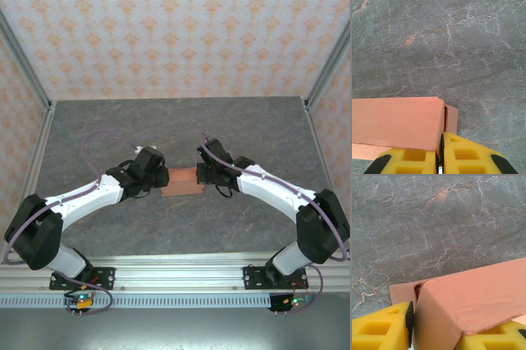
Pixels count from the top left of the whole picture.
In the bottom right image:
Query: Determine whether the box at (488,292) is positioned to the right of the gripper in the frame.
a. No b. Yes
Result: b. Yes
